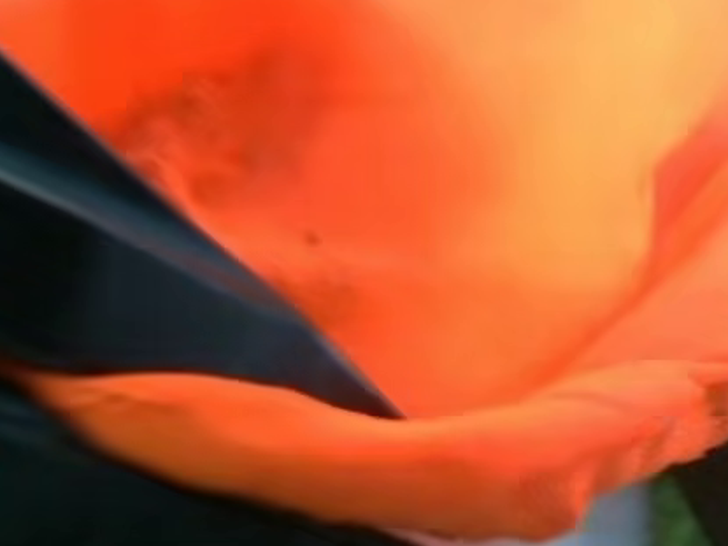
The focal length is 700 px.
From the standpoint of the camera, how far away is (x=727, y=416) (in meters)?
0.074

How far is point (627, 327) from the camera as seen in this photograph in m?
0.078

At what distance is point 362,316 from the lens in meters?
0.076

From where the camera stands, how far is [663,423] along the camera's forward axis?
0.227ft

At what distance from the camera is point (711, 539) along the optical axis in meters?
0.082

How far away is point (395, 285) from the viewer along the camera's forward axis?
0.254 ft

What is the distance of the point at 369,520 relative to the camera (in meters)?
0.059

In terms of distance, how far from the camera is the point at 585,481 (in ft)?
0.213
